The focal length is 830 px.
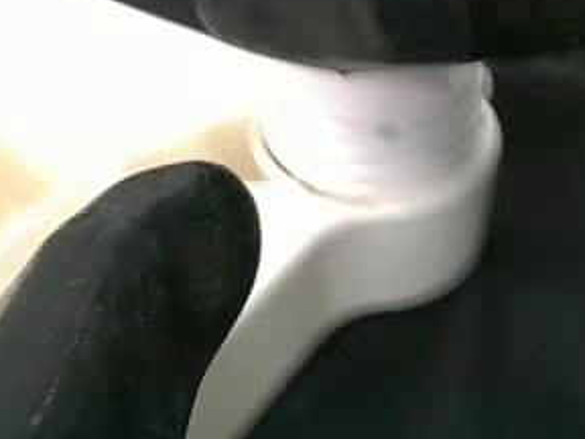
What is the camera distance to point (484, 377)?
18.6cm

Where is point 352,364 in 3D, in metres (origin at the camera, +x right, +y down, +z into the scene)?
(0.014, 0.033, 0.193)

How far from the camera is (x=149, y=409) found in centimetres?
7.4

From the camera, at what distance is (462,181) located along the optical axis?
18.1 cm

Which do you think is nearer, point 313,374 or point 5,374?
point 5,374

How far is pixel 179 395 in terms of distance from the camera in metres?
0.082

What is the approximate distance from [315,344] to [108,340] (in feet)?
0.425

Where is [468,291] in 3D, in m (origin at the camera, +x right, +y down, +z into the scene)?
(0.043, 0.018, 0.202)

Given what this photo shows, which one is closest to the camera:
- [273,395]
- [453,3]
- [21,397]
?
[21,397]

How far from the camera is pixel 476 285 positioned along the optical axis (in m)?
0.202

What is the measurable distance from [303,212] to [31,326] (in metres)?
0.114

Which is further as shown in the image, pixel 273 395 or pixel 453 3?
pixel 273 395

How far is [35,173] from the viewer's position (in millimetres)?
198

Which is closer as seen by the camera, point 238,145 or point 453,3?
point 453,3

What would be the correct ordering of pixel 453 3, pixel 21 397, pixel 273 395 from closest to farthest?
pixel 21 397 → pixel 453 3 → pixel 273 395

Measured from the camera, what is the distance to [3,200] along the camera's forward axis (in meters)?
0.195

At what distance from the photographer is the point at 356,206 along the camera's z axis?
7.10 inches

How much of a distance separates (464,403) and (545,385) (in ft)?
0.061

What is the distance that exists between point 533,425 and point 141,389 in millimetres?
125

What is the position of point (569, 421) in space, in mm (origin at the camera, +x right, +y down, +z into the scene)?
(59, 43, 175)

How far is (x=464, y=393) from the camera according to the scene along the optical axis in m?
0.184

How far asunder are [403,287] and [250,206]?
101 millimetres
